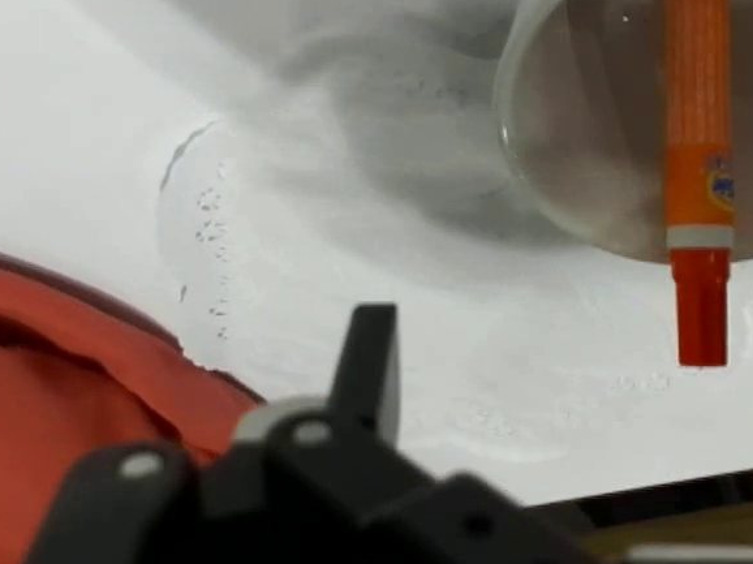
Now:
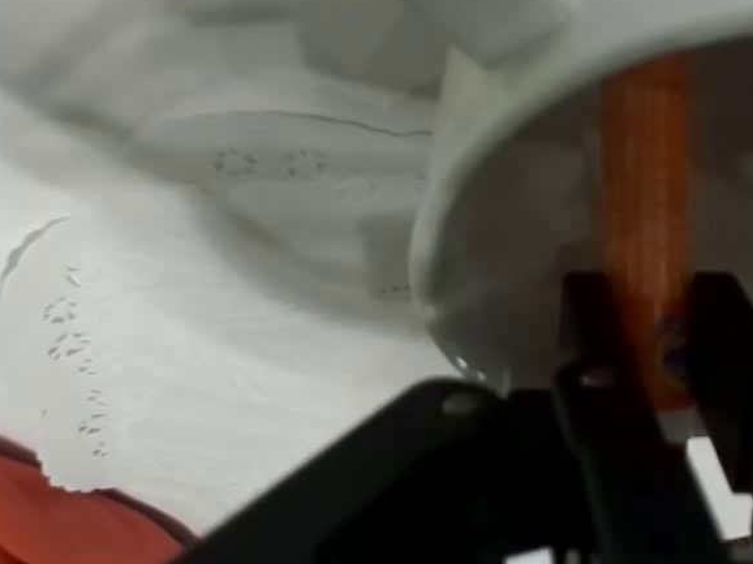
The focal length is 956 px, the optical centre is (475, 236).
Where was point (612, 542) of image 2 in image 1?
on the gripper
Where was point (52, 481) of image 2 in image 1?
[184, 354]
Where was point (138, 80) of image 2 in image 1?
[292, 5]
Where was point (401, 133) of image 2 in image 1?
[490, 58]
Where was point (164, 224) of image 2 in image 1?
[298, 129]
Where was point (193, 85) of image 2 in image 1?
[333, 11]
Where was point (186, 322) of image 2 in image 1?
[305, 217]
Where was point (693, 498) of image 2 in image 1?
on the gripper
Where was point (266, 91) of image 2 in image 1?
[388, 18]
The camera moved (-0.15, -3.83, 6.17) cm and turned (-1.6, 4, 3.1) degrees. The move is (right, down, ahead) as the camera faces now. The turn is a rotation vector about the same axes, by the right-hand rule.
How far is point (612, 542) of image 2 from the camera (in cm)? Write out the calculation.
Match in image 1: it moves with the camera, so can't triangulate
Depth: about 8.8 cm
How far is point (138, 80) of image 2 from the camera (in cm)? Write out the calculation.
Match in image 1: (292, 5)
Lens distortion: small
Without the rotation = (292, 5) rotated by (1.6, -4, -3.1) degrees = (207, -15)
Parallax in y = -15 - 80 = -95 px
Pixels from centre = -15 - 236 = -251 px
Depth = (focal length * move down - pixels from centre * move ahead) / parallax = (956 * (-3.83) - (-251) * 6.17) / (-95) = (-3661.48 - (-1548.67)) / (-95) = -2112.81 / (-95) = 22.2 cm
